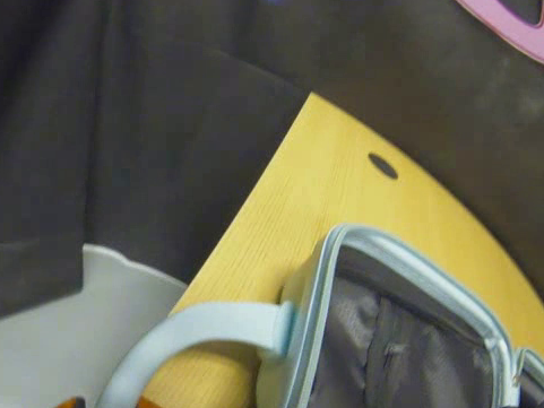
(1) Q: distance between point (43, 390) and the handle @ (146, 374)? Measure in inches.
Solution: 29.0 in.
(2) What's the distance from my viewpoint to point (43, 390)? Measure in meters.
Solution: 0.567 m.
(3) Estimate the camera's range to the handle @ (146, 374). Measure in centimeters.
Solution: 11.1 cm.
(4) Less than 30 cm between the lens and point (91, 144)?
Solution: Nope.
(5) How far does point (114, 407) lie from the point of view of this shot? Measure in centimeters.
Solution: 9.6 cm.
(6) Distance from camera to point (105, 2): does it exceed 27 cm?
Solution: Yep.
